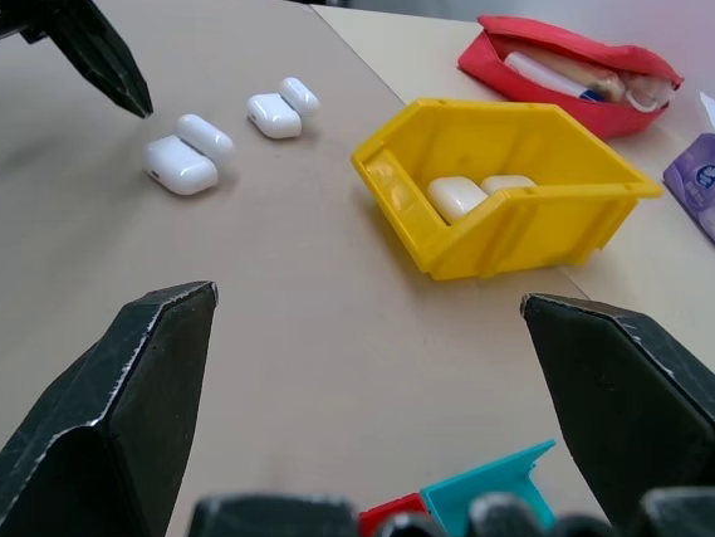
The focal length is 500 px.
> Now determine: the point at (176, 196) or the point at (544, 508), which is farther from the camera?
The point at (176, 196)
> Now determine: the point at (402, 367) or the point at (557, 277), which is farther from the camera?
The point at (557, 277)
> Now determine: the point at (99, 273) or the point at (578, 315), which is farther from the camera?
The point at (99, 273)
